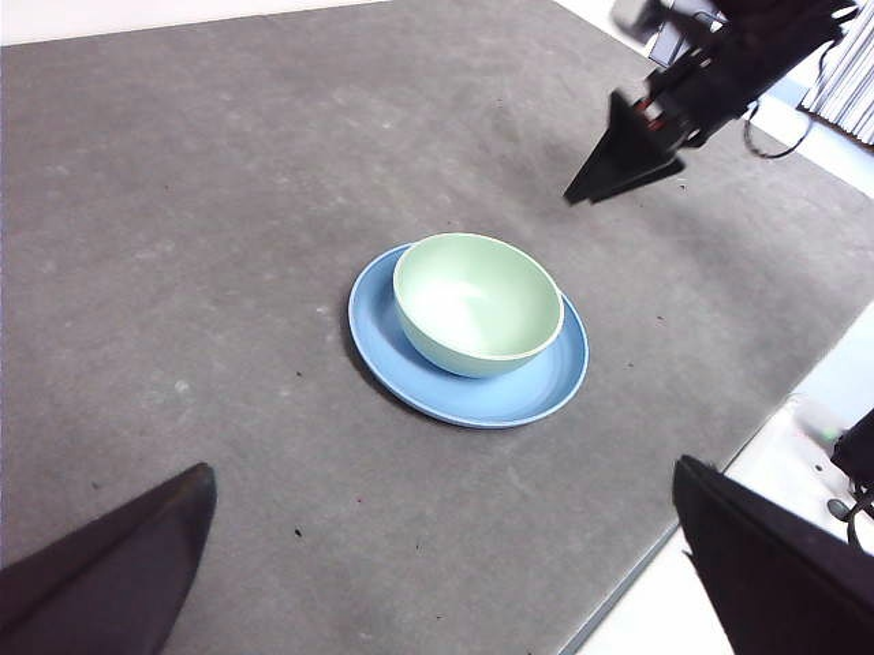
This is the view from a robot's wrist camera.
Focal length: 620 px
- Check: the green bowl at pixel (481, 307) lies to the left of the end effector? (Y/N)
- N
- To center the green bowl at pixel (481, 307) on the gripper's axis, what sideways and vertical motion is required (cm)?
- 2.9 cm to the right, 10.3 cm down
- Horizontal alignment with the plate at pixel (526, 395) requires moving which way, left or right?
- Right
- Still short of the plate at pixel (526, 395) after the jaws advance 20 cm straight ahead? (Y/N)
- Y
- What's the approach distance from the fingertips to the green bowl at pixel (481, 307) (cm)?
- 41.2 cm
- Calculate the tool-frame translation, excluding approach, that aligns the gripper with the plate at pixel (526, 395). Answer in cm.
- 6.1 cm to the right, 14.8 cm down
